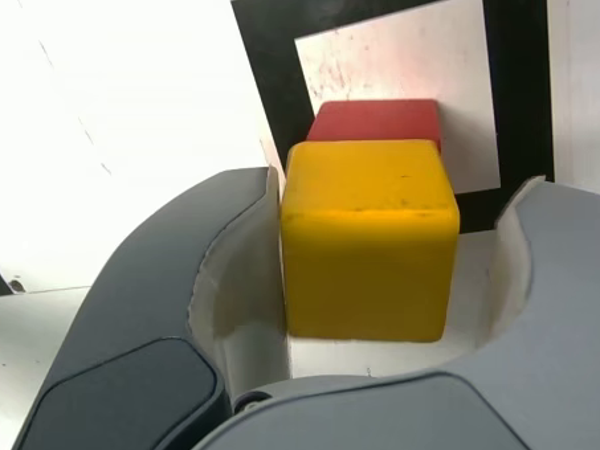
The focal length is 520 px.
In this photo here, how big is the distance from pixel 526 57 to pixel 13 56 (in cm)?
19.1

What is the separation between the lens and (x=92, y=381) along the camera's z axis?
6.9 cm

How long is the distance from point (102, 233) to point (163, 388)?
190 millimetres

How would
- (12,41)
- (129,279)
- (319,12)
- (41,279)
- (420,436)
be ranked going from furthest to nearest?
(41,279) > (12,41) > (319,12) > (129,279) > (420,436)

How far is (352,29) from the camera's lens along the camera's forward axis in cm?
17.4

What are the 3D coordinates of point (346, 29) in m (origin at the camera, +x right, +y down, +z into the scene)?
(0.016, -0.066, 0.175)

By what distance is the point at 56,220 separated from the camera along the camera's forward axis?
0.240 meters

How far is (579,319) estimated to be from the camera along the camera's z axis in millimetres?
69

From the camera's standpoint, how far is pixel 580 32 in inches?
6.47

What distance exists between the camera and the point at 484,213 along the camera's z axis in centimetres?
20.3

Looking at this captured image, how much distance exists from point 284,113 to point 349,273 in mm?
96

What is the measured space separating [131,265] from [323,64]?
0.120 m

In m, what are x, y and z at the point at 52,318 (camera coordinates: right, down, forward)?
(-0.137, 0.052, 0.278)

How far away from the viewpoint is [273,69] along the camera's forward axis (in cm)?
18.6

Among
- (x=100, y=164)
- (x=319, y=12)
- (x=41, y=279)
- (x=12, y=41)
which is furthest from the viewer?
(x=41, y=279)

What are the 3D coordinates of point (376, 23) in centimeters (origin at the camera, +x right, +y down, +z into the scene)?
(2.5, -6.7, 17.2)

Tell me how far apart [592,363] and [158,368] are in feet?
0.179

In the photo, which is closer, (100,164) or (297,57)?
(297,57)

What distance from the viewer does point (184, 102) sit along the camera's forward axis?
0.651 ft

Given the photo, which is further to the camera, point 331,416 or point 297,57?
point 297,57

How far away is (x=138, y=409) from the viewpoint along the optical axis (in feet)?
0.213

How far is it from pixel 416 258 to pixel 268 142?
0.344 ft

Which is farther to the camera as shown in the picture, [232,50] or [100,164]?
[100,164]
